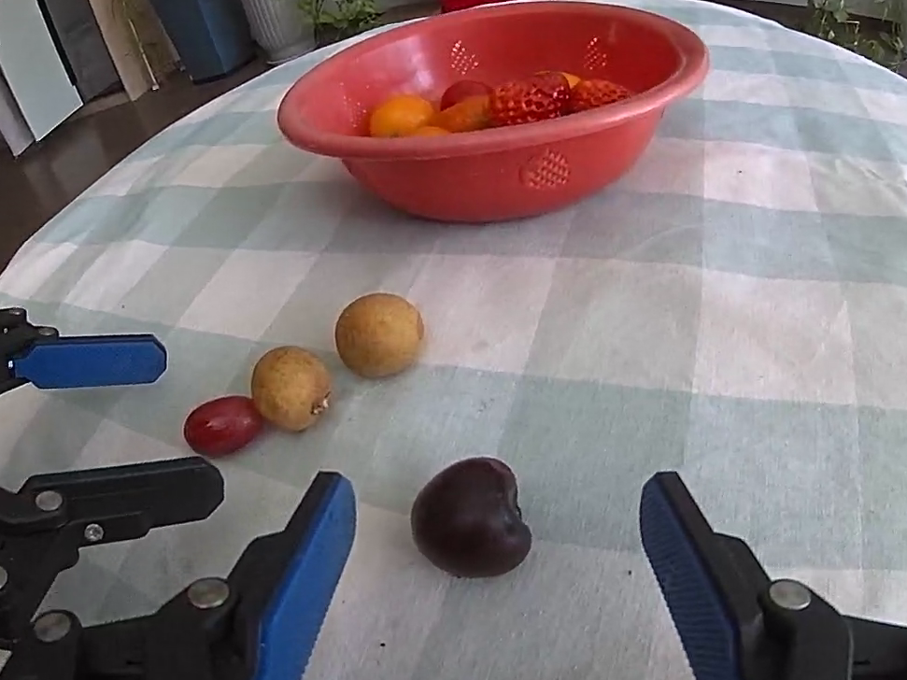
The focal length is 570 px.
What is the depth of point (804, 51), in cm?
34.8
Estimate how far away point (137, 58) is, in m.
2.36
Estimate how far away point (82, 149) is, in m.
2.13
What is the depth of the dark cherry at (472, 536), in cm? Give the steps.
True span ≈ 2.9 cm
Opposite edges: (452, 464), (484, 578)
Span in pixels = √((484 − 452)² + (578 − 464)²) = 118 px
Depth = focal length × true span / span in pixels = 570 × 2.9 / 118 = 14.0 cm
